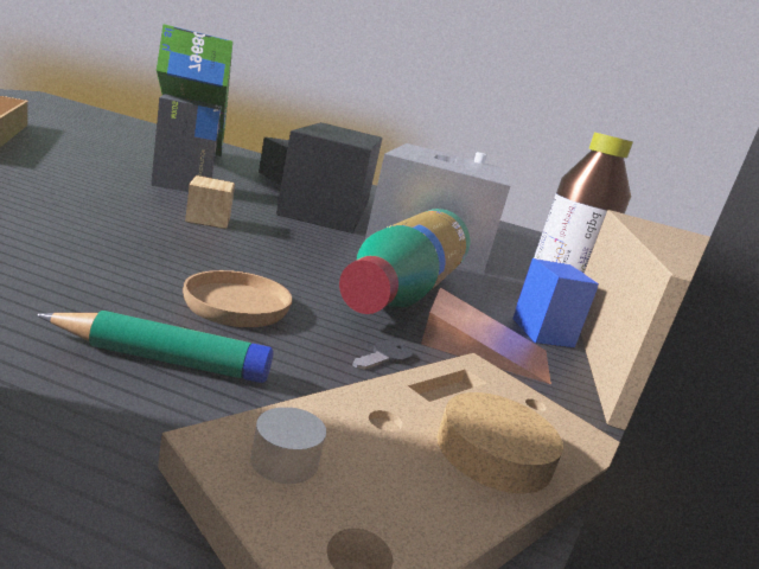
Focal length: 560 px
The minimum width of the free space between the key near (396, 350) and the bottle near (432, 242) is 0.016 metres.
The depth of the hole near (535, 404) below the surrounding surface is 0.004 metres.
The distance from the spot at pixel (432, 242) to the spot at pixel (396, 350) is 0.087 metres.
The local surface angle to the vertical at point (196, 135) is 0°.
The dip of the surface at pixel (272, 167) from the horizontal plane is 90°.
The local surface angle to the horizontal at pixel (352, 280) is 90°.
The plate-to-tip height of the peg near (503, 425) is 0.012 metres.
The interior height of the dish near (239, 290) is 0.007 metres.
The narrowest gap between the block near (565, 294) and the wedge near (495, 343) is 0.007 metres.
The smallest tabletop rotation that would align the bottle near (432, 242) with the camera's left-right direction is 69°.
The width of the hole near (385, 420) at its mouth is 0.013 metres.
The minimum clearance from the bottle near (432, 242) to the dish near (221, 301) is 0.027 metres.
